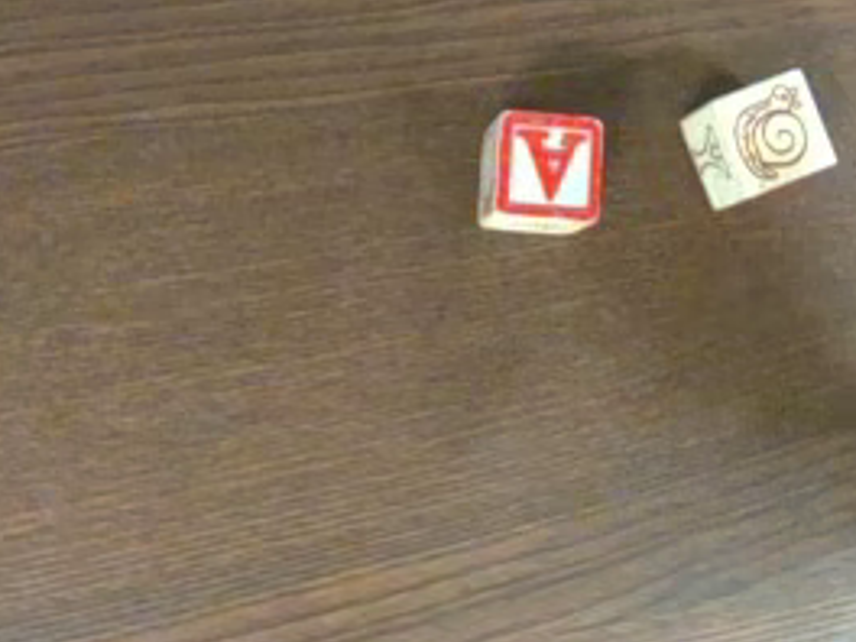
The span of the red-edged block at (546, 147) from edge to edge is 3 cm.
